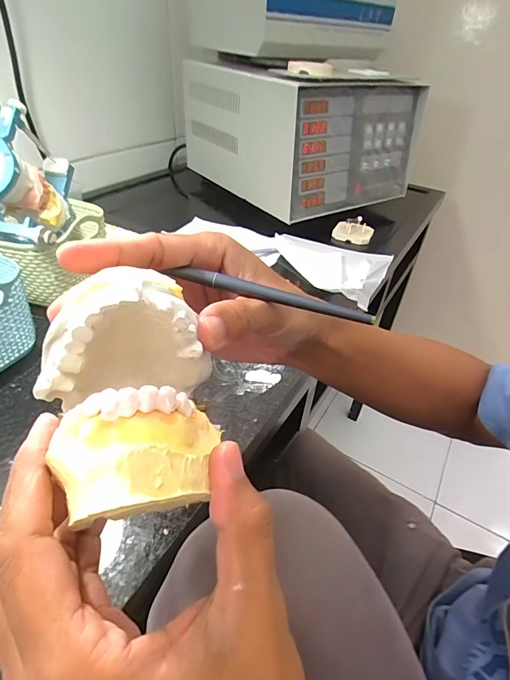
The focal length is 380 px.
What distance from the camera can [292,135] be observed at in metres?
0.571

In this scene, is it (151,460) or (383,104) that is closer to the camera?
(151,460)

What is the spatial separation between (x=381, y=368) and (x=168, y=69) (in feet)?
2.838

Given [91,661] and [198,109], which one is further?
[198,109]

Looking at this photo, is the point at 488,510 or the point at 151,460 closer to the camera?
the point at 151,460

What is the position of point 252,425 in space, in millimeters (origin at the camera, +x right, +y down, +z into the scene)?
(-2, 72, 316)

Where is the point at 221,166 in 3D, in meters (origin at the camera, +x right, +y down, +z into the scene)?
(-0.066, -0.338, 0.731)

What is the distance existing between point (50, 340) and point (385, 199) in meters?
0.764

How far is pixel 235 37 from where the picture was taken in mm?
592

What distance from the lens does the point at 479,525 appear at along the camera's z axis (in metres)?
1.042

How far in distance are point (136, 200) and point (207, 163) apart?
0.171 metres

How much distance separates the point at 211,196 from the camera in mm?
841

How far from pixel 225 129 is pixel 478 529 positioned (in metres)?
1.188

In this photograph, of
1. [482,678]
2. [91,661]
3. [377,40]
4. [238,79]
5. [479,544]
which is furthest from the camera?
[479,544]

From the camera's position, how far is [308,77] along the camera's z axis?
0.549 meters

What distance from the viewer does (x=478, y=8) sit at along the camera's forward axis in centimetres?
81.0

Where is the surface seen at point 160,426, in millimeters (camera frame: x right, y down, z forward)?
(-31, 29, 124)

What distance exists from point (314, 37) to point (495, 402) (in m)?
0.623

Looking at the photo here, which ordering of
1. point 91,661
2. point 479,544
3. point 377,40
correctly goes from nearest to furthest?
point 91,661 < point 377,40 < point 479,544

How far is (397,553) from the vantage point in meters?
0.474

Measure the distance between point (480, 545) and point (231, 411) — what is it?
3.528 feet

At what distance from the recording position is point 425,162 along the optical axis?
1.011 m

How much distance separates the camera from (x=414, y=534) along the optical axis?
1.611 feet
